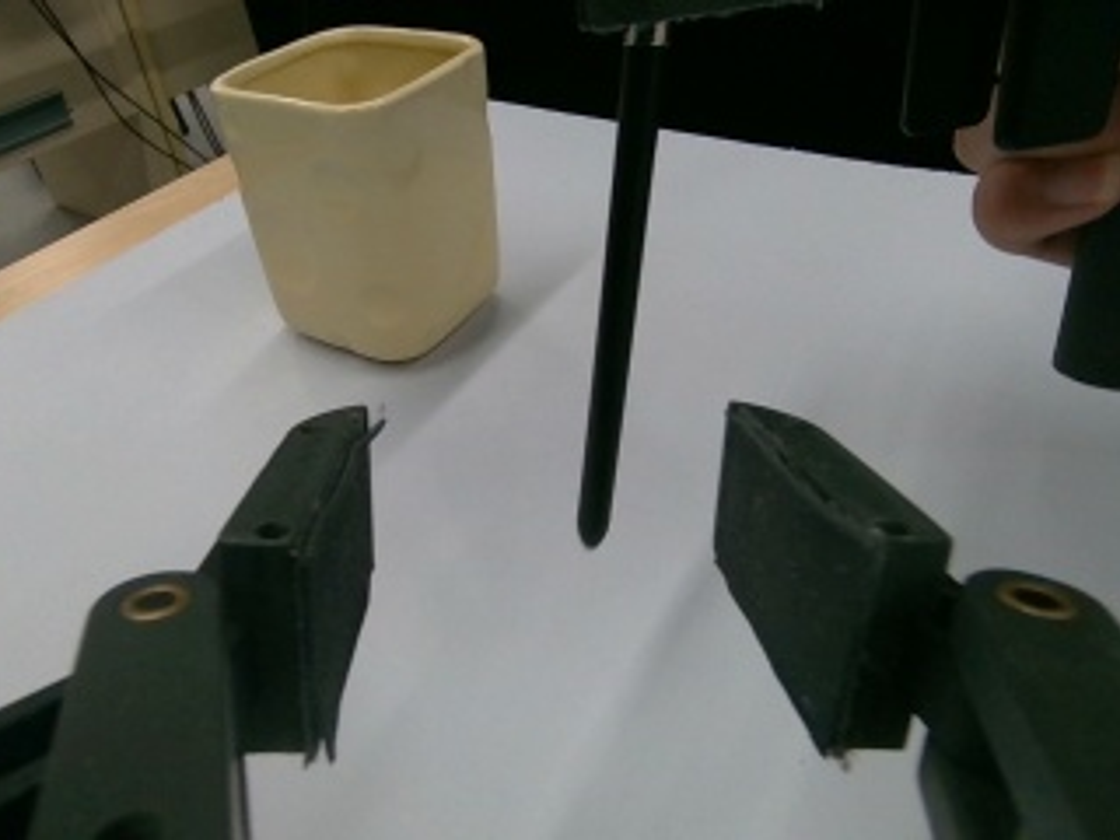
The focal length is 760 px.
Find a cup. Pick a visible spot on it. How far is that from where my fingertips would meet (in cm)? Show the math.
Where the fingertips would meet: pixel (534, 470), depth: about 11.4 cm
Cup: pixel (351, 113), depth: about 24.3 cm
Forward = object depth - fingertip depth = 24.3 - 11.4 = 12.9 cm
Right of the fingertips: about -4.8 cm
Down from the fingertips: about -10.6 cm
Total distance = sqrt(forward^2 + right^2 + down^2) = sqrt(12.9^2 + (-4.8)^2 + (-10.6)^2) = 17.4 cm
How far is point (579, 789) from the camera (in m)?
0.186
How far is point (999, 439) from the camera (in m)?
0.258
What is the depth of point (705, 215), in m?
0.389
